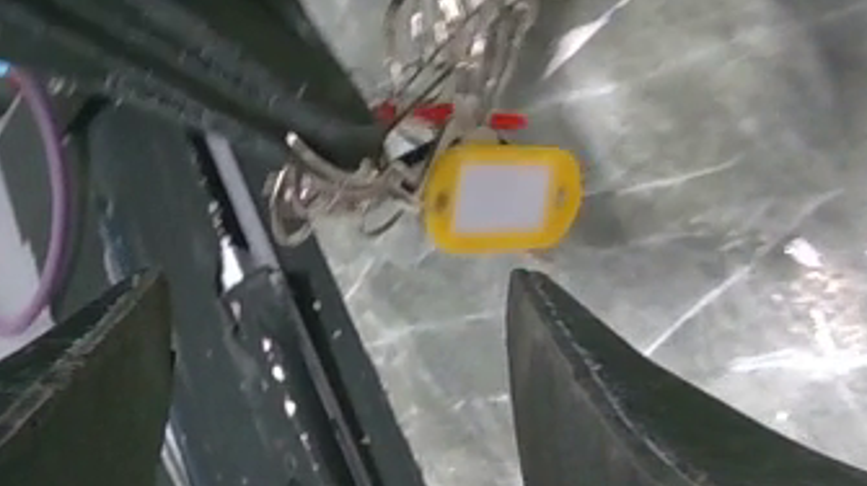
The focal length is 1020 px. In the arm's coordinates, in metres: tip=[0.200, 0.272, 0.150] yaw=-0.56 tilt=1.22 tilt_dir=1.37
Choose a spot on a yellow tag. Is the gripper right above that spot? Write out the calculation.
Yellow tag: at (493, 197)
Going straight down, the gripper lands at: (746, 323)
Gap right in the image: about -0.006 m
Gap up in the image: about 0.020 m
Image right, in the arm's axes = (cos(yaw), sin(yaw)) = (cos(-0.56), sin(-0.56)) = (0.847, -0.531)
Image up, in the arm's axes = (-sin(yaw), cos(yaw)) = (0.531, 0.847)
Move = gap right * image right + gap up * image up = -0.006 * (0.847, -0.531) + 0.020 * (0.531, 0.847) = (0.006, 0.020) m
Goal = tip + move = (0.200, 0.272) + (0.006, 0.020) = (0.206, 0.292) m
Distance to move = sqrt(0.006^2 + 0.020^2) = 0.021 m
Lined up (within 0.02 m)? 0.021 >= 0.02, so no
